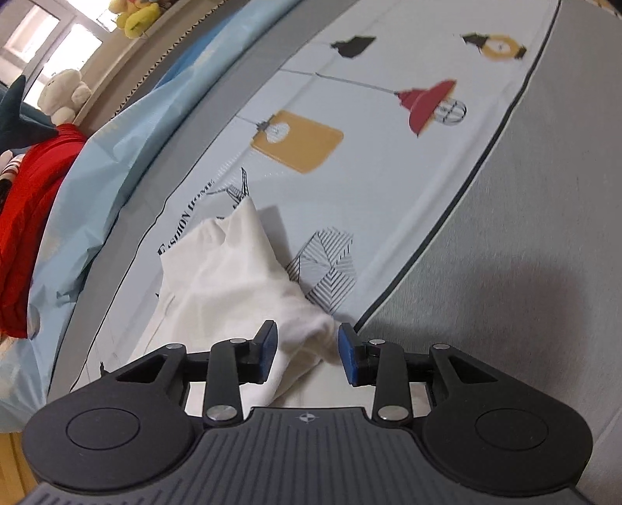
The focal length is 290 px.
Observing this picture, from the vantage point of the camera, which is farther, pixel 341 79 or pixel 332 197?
pixel 341 79

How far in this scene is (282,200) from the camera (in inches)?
10.63

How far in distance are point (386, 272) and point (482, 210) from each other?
0.278 ft

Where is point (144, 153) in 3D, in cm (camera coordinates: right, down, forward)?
(-29.5, -19.3, 43.8)

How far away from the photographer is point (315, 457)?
0.147ft

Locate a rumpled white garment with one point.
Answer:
(233,280)

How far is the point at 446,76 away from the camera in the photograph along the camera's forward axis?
223 millimetres

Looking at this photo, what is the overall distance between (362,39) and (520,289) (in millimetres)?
353

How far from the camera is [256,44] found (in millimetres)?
437

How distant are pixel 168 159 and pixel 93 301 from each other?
303mm

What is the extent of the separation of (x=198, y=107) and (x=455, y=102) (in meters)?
0.428

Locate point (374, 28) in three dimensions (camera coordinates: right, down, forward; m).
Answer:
(0.090, -0.318, 0.297)

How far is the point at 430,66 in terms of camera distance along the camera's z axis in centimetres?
23.6

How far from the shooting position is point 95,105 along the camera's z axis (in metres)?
0.720

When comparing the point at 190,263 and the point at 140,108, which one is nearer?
the point at 190,263

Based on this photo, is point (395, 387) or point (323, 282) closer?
point (395, 387)

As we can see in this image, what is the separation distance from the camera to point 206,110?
1.385 feet

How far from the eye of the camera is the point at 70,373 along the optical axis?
1.441 feet
